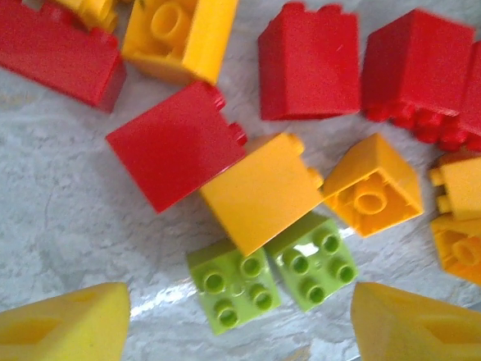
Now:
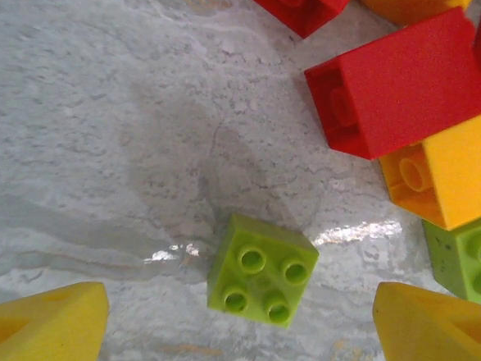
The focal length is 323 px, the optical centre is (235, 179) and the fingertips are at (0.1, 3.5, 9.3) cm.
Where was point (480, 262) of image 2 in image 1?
[296, 273]
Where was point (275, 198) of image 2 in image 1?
[118, 255]
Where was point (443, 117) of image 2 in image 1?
[208, 168]
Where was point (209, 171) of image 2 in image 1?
[48, 244]
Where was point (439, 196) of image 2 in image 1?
[230, 231]
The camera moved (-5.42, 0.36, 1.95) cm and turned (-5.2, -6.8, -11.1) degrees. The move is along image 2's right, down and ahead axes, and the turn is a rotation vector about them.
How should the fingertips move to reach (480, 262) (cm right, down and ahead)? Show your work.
In image 1: (296, 273)
Lens distortion: small
Without the rotation = (296, 273) rotated by (5.2, 6.8, 11.1) degrees = (318, 258)
Disparity in x = 318 - 480 = -162 px
Pixels from centre = 318 - 235 = 83 px
Depth = (focal length * move right - pixels from centre * move ahead) / disparity = (323 * (-5.42) - 83 * 1.95) / (-162) = (-1750.66 - 161.85) / (-162) = -1912.51 / (-162) = 11.8 cm
Right of the camera: about 9.1 cm
Down from the camera: about 3.1 cm
Offset = (right, down, depth) - fingertips = (9.1, 3.1, 11.8) - (0.1, 3.5, 9.3) = (9.0, -0.4, 2.5) cm
Would closing now pinch that exact spot? no
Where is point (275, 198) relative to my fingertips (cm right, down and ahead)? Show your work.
In image 1: (118, 255)
Lens distortion: small
Without the rotation = (118, 255) rotated by (5.2, 6.8, 11.1) degrees = (152, 204)
Disparity in x = 152 - 275 = -123 px
Pixels from centre = 152 - 235 = -83 px
Depth = (focal length * move right - pixels from centre * move ahead) / disparity = (323 * (-5.42) - (-83) * 1.95) / (-123) = (-1750.66 - (-161.85)) / (-123) = -1588.81 / (-123) = 12.9 cm
Right of the camera = (x - centre x) * depth / focal length = (275 - 235) * 12.9 / 323 = 1.6 cm
Down from the camera = (y - centre y) * depth / focal length = (198 - 179) * 12.9 / 323 = 0.8 cm
Offset = (right, down, depth) - fingertips = (1.6, 0.8, 12.9) - (0.1, 3.5, 9.3) = (1.5, -2.7, 3.6) cm
Would closing now pinch that exact spot? no
